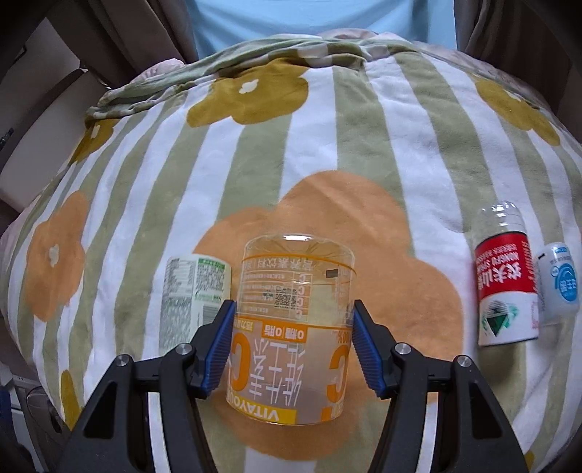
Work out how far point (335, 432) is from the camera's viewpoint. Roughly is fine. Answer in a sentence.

That's 136 mm.

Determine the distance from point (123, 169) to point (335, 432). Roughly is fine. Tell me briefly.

Just about 524 mm.

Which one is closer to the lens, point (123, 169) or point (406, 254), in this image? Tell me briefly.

Point (406, 254).

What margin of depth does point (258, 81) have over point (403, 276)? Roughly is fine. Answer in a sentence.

The gap is 165 mm.

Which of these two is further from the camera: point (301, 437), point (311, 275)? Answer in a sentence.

Point (301, 437) is farther.

